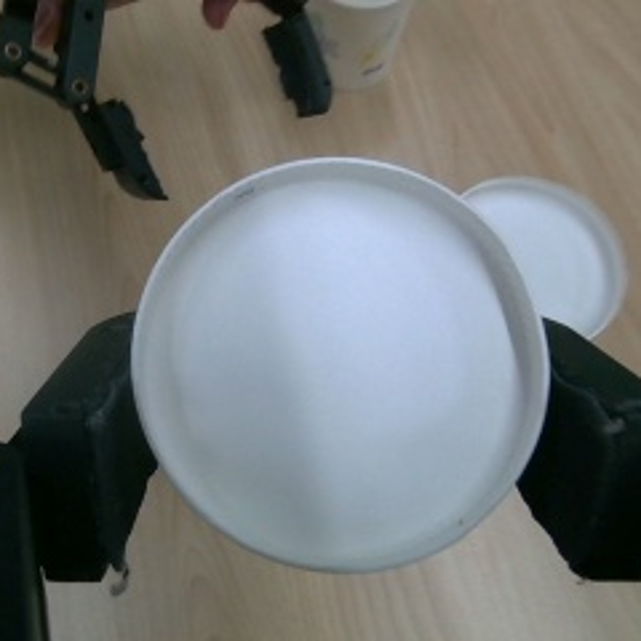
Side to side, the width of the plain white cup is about 2.1 inches.
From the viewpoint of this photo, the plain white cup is 3.0 inches away.
